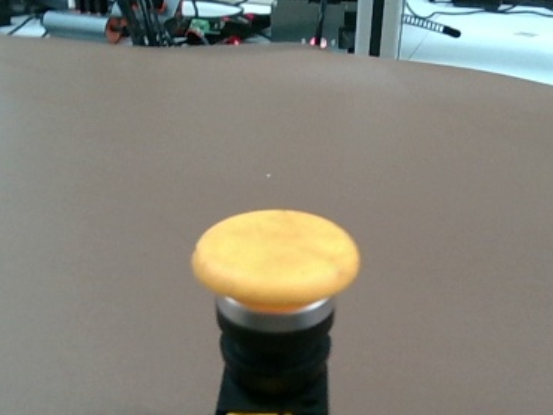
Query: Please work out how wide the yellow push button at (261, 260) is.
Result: 1.4 inches
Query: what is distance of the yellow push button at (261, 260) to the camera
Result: 4.8 inches
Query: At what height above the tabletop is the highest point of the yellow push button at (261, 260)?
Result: 3.1 inches
